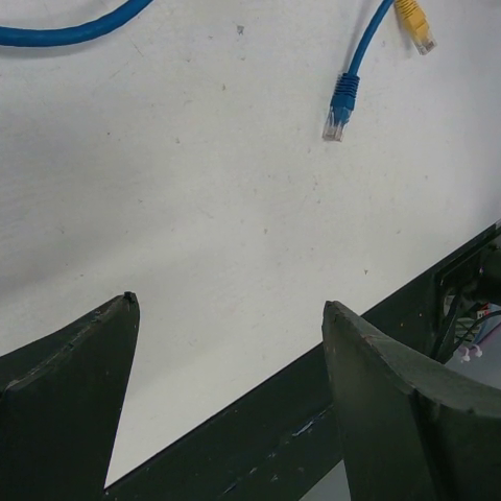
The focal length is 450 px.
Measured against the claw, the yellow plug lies right.
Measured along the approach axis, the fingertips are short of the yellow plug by 10 in.
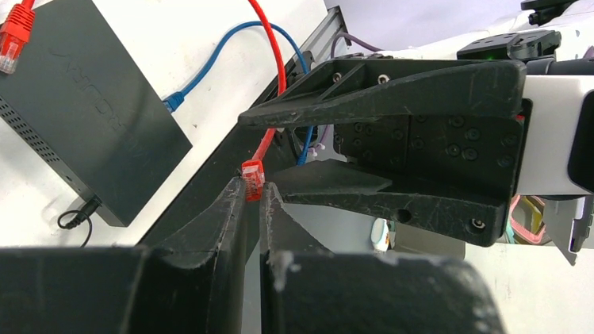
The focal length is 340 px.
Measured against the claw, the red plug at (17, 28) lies left.
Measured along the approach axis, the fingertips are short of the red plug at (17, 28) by 4 in.
